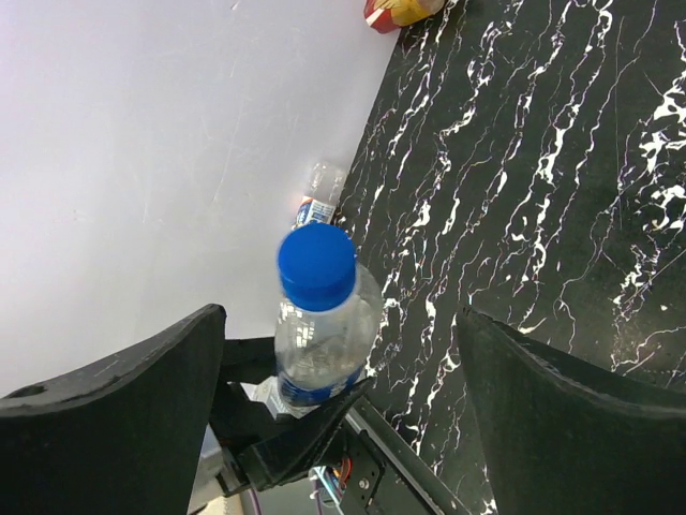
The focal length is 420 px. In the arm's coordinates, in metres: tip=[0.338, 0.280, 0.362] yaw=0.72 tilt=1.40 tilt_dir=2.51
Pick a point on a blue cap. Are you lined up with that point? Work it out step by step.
Blue cap: pixel (317, 252)
Where the gripper would land if it went straight down: (681, 388)
Offset right in the image ≈ -0.001 m
Offset up in the image ≈ 0.023 m
Image right, in the arm's axes = (cos(yaw), sin(yaw)) = (cos(0.72), sin(0.72)) = (0.752, 0.659)
Image up, in the arm's axes = (-sin(yaw), cos(yaw)) = (-0.659, 0.752)
Move = offset right * image right + offset up * image up = -0.001 * (0.752, 0.659) + 0.023 * (-0.659, 0.752) = (-0.016, 0.017) m
Target = tip + move = (0.338, 0.280) + (-0.016, 0.017) = (0.322, 0.297) m
Length of the move = sqrt((-0.016)^2 + 0.017^2) = 0.023 m
Lined up (within 0.02 m)? 0.023 >= 0.02, so no
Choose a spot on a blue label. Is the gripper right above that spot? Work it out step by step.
Blue label: pixel (298, 397)
Where the gripper would land if it went straight down: (681, 388)
Offset right in the image ≈ -0.118 m
Offset up in the image ≈ -0.013 m
Image right, in the arm's axes = (cos(yaw), sin(yaw)) = (cos(0.72), sin(0.72)) = (0.752, 0.659)
Image up, in the arm's axes = (-sin(yaw), cos(yaw)) = (-0.659, 0.752)
Move = offset right * image right + offset up * image up = -0.118 * (0.752, 0.659) + (-0.013) * (-0.659, 0.752) = (-0.080, -0.088) m
Target = tip + move = (0.338, 0.280) + (-0.080, -0.088) = (0.258, 0.192) m
Length of the move = sqrt((-0.080)^2 + (-0.088)^2) = 0.119 m
Lined up (within 0.02 m)? 0.119 >= 0.02, so no
